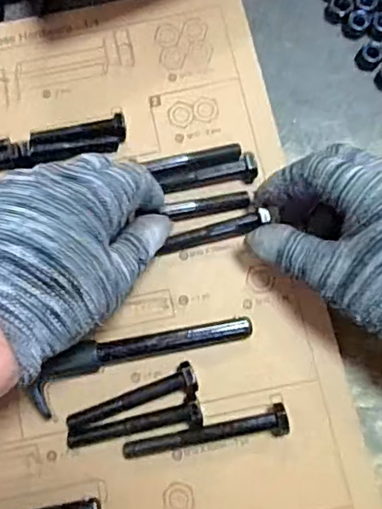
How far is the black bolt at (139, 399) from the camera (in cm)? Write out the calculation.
Endpoints: (66, 418), (194, 374)
Physical size ~ 7.6 cm
Size in pixels = sqrt((194 - 66)**2 + (418 - 374)**2) = 135 px
Focal length ~ 580 px
Depth = focal length * physical size / size in pixels = 580 * 7.6 / 135 = 32.7 cm
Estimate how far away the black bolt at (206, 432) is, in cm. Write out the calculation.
Endpoints: (125, 458), (288, 416)
Physical size ~ 9.2 cm
Size in pixels = sqrt((288 - 125)**2 + (458 - 416)**2) = 168 px
Depth = focal length * physical size / size in pixels = 580 * 9.2 / 168 = 31.8 cm
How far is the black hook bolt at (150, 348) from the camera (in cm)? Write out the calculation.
Endpoints: (33, 405), (247, 317)
Physical size ~ 13.2 cm
Size in pixels = sqrt((247 - 33)**2 + (405 - 317)**2) = 231 px
Depth = focal length * physical size / size in pixels = 580 * 13.2 / 231 = 33.1 cm
